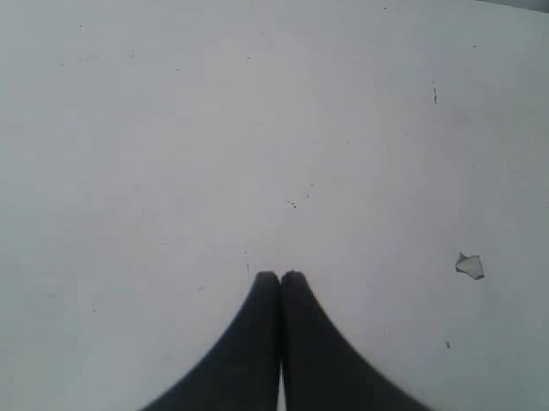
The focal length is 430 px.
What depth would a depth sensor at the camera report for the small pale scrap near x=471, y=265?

about 32.7 cm

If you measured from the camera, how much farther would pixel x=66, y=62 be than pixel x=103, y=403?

about 19.0 cm

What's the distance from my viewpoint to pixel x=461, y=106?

about 45.4 cm

